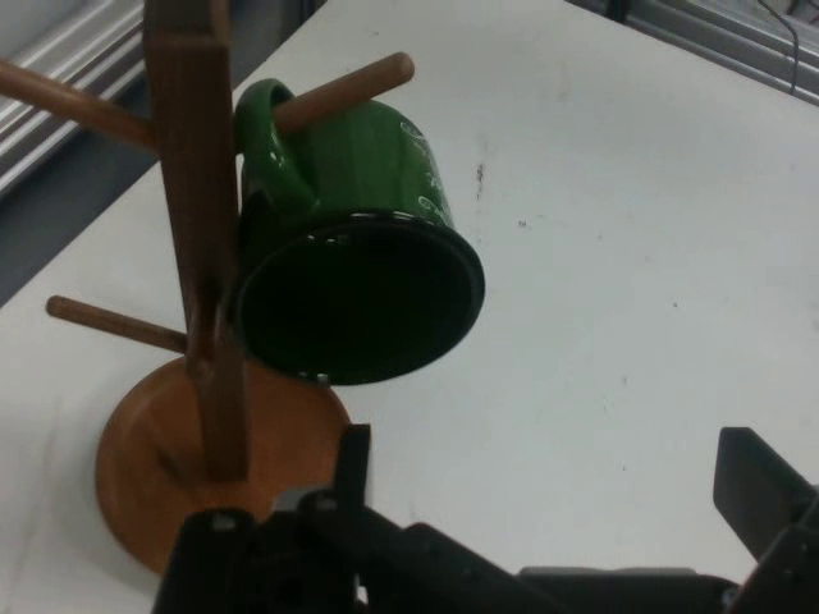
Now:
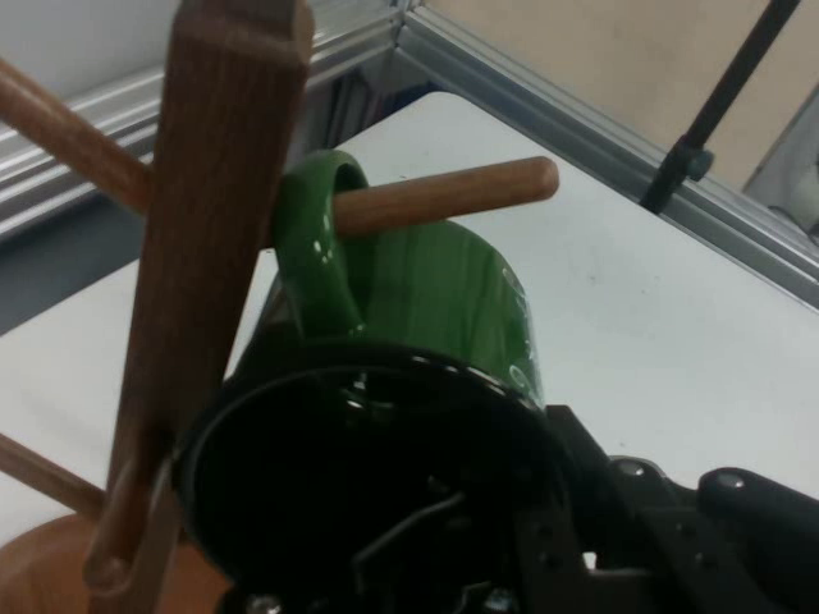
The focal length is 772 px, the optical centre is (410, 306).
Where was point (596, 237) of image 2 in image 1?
[564, 56]
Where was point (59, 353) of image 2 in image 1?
[124, 246]
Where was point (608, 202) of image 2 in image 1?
[572, 19]
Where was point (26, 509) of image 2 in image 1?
[135, 365]
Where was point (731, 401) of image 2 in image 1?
[696, 183]
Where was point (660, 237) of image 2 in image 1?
[625, 43]
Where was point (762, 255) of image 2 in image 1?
[730, 40]
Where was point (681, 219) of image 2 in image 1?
[651, 18]
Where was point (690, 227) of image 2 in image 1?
[660, 25]
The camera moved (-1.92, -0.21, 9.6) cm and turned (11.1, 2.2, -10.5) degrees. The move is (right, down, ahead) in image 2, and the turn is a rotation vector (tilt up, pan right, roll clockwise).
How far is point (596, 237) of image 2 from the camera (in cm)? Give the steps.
In image 1: (564, 56)
Lens distortion: small
Corrected for the turn = (564, 56) rotated by (-11.1, -2.2, 10.5) degrees = (556, 241)
Shift in x = 556 - 596 = -40 px
Pixels from centre = 556 - 410 = 146 px
Depth = (focal length * move right - pixels from centre * move ahead) / shift = (772 * (-1.92) - 146 * 9.6) / (-40) = (-1482.24 - 1401.6) / (-40) = -2883.84 / (-40) = 72.1 cm
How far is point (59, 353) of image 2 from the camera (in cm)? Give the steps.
In image 1: (124, 246)
Lens distortion: small
Corrected for the turn = (124, 246) rotated by (-11.1, -2.2, 10.5) degrees = (93, 341)
Shift in x = 93 - 59 = 34 px
Pixels from centre = 93 - 410 = -317 px
Depth = (focal length * move right - pixels from centre * move ahead) / shift = (772 * (-1.92) - (-317) * 9.6) / 34 = (-1482.24 - (-3043.2)) / 34 = 1560.96 / 34 = 45.9 cm
